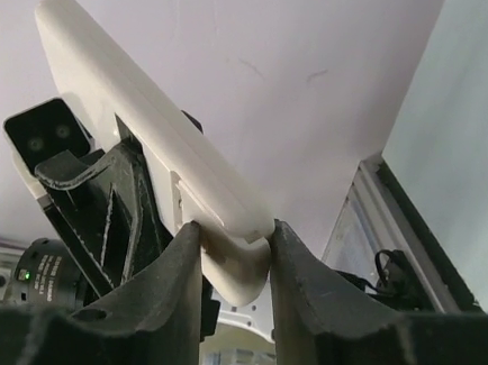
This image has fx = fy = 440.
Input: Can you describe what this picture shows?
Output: Two dark gripper fingers are at the rounded end of a long white object with black parts attached, in front of a plain pale surface.
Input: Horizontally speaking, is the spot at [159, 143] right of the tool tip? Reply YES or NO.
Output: NO
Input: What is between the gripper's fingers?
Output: The rounded end of a white object
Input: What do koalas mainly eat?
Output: Koalas mainly eat eucalyptus leaves.
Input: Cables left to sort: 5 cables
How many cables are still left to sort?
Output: 5 cables
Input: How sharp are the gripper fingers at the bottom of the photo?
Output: The gripper fingers look soft and blurry.
